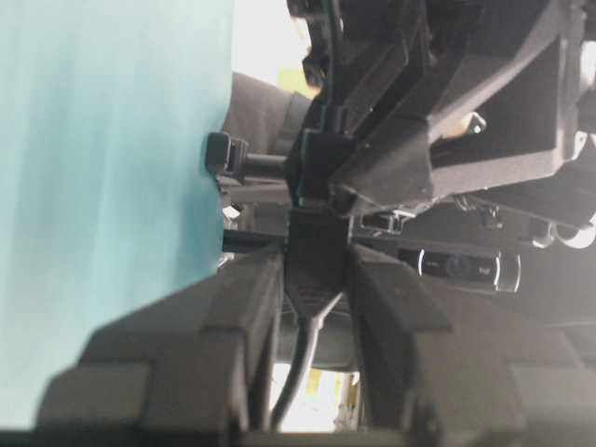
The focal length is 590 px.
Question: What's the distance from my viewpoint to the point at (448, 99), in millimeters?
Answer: Along the camera's viewing axis, the point at (448, 99) is 142 millimeters out.

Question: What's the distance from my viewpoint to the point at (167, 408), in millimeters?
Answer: Along the camera's viewing axis, the point at (167, 408) is 67 millimeters out.

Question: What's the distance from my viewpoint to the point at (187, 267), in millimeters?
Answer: Along the camera's viewing axis, the point at (187, 267) is 480 millimeters out.

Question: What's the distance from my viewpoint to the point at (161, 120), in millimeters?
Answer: Along the camera's viewing axis, the point at (161, 120) is 417 millimeters out.

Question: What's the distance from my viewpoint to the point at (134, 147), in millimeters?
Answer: Along the camera's viewing axis, the point at (134, 147) is 384 millimeters out.

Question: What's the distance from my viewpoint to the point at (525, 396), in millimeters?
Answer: Along the camera's viewing axis, the point at (525, 396) is 70 millimeters out.

